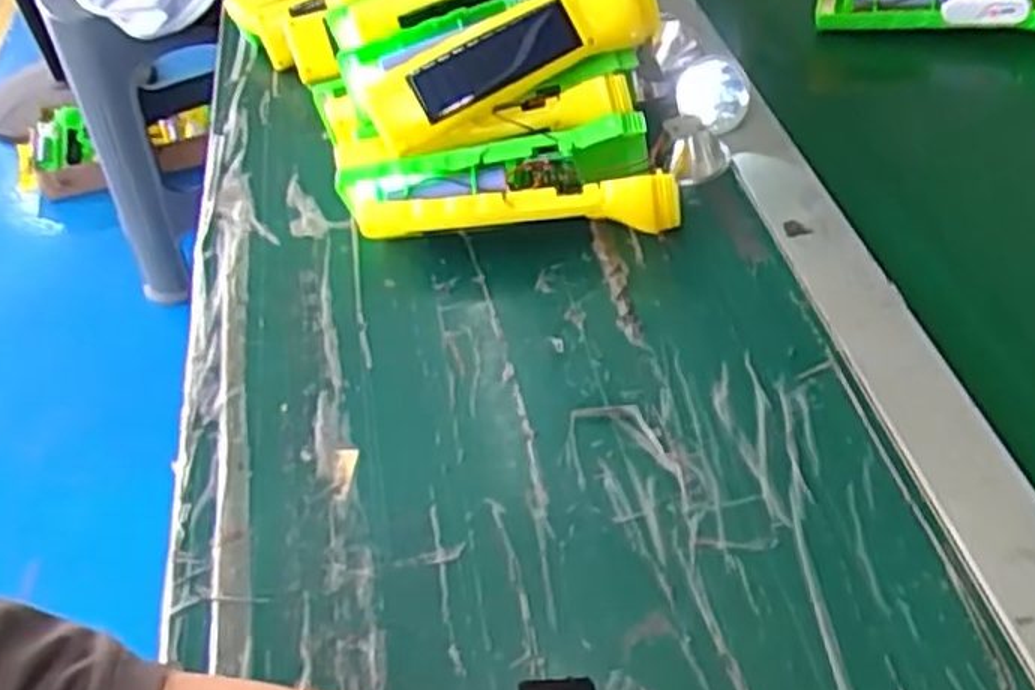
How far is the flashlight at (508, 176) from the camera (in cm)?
49.8
